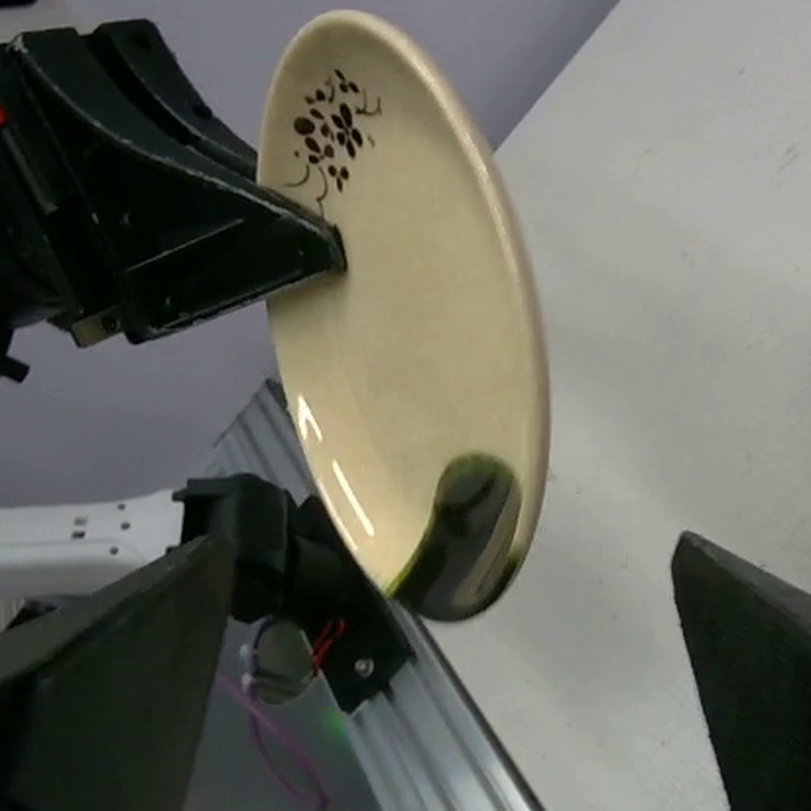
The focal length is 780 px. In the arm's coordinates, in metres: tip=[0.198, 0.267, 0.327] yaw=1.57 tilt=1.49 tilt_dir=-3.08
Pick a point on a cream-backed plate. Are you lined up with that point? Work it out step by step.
Cream-backed plate: pixel (410, 355)
Where the gripper would land if it went straight down: (507, 563)
Gap right in the image ≈ -0.026 m
Gap up in the image ≈ 0.067 m
Image right, in the arm's axes = (cos(yaw), sin(yaw)) = (cos(1.57), sin(1.57)) = (0.001, 1.000)
Image up, in the arm's axes = (-sin(yaw), cos(yaw)) = (-1.000, 0.001)
Move = gap right * image right + gap up * image up = -0.026 * (0.001, 1.000) + 0.067 * (-1.000, 0.001) = (-0.067, -0.026) m
Goal = tip + move = (0.198, 0.267) + (-0.067, -0.026) = (0.131, 0.241) m
Length of the move = sqrt((-0.067)^2 + (-0.026)^2) = 0.072 m
Lined up (within 0.02 m)? 0.072 >= 0.02, so no
